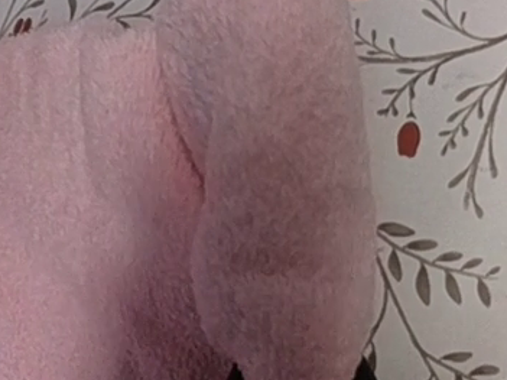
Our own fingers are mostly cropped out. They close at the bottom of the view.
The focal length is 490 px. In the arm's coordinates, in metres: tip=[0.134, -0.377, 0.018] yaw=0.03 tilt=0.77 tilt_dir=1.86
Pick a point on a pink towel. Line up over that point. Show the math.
Pink towel: pixel (155, 224)
Where the gripper would land: (316, 365)
Error right in the image ≈ -0.035 m
Error up in the image ≈ 0.032 m
Image right, in the arm's axes = (cos(yaw), sin(yaw)) = (cos(0.03), sin(0.03)) = (1.000, 0.030)
Image up, in the arm's axes = (-sin(yaw), cos(yaw)) = (-0.030, 1.000)
Move = error right × image right + error up × image up = -0.035 × (1.000, 0.030) + 0.032 × (-0.030, 1.000) = (-0.036, 0.031) m
Target = tip + move = (0.134, -0.377) + (-0.036, 0.031) = (0.098, -0.346) m
Length of the move = √((-0.036)² + 0.031²) = 0.048 m
Already lined up (within 0.02 m)? 0.048 ≥ 0.02, so no
